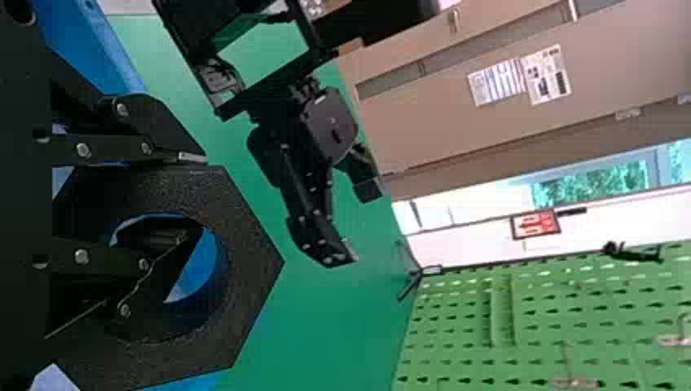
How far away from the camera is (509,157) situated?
7.206 ft

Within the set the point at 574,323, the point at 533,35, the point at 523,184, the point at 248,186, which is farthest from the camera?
the point at 523,184

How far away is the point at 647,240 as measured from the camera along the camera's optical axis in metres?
1.019

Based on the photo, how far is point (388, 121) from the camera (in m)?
2.411

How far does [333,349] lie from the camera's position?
0.675m

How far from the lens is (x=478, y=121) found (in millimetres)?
2202

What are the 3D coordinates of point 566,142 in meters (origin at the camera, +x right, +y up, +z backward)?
(1.296, 0.333, -2.065)

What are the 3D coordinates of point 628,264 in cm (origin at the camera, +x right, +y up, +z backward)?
(71.4, -16.8, -88.4)

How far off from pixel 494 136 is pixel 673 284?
5.053ft

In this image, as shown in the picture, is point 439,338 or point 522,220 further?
point 522,220

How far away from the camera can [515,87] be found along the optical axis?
2.072 m

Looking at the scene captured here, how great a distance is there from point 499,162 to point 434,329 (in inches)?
62.36

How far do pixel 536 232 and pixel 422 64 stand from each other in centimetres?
140.1

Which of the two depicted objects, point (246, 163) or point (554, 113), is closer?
point (246, 163)

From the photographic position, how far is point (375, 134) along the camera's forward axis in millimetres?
2473

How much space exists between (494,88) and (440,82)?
324 millimetres

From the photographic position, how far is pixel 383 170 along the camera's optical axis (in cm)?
253.0
